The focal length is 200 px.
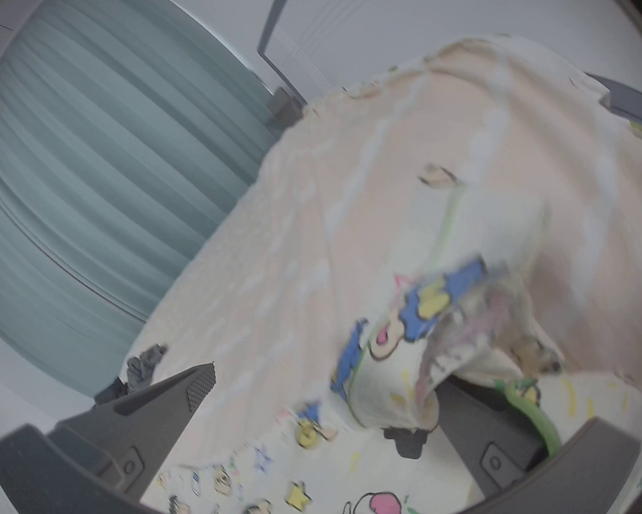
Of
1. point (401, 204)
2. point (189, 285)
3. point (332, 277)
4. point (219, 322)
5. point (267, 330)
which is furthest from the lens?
point (189, 285)

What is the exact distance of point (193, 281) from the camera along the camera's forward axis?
66.0cm

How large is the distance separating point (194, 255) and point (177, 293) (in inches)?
20.23

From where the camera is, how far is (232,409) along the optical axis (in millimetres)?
190

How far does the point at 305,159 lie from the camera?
244 mm

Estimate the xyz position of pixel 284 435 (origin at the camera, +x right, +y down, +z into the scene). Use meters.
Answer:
(-0.026, 0.139, 0.124)

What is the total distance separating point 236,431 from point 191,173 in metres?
1.26

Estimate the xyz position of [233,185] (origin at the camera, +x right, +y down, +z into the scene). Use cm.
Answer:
(-52.8, -44.1, 115.5)

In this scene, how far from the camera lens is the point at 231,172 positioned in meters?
1.12

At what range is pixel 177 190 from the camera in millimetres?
1001

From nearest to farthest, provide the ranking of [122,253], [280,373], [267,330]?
[280,373]
[267,330]
[122,253]

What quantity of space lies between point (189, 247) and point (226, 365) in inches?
46.00

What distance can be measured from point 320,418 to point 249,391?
0.12 metres

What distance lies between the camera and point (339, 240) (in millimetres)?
151

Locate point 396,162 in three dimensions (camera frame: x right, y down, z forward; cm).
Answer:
(5.2, -6.4, 12.8)

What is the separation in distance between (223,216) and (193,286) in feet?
2.28

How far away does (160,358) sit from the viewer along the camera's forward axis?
17.82 inches

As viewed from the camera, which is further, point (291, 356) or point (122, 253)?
point (122, 253)

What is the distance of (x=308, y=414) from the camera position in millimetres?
123

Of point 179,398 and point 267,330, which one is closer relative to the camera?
point 179,398

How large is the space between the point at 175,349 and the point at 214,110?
126.6 centimetres

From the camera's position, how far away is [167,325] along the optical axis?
59.9cm

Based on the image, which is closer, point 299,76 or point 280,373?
point 280,373
